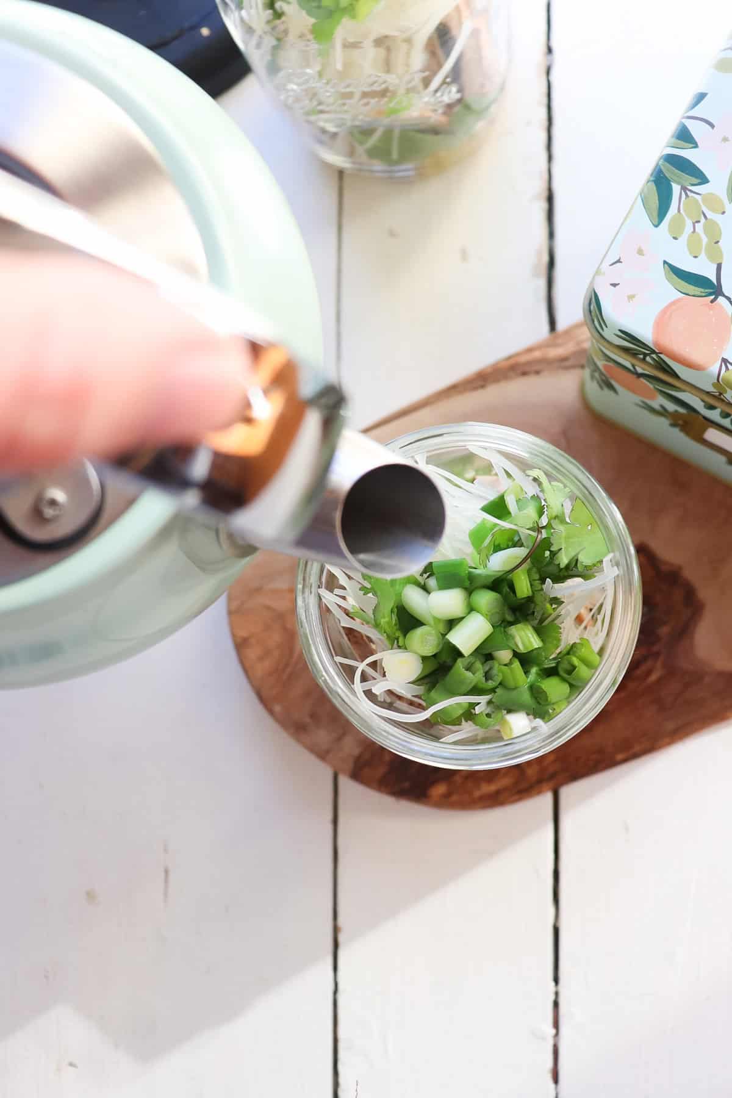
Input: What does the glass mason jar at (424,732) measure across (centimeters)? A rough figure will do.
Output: 9cm
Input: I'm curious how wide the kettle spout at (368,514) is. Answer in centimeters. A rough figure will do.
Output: 3cm
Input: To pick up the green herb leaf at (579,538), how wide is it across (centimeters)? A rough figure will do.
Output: 2cm
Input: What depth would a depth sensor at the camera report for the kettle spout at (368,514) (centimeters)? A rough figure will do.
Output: 32cm
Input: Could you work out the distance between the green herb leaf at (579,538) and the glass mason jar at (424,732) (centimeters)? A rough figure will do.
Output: 7cm
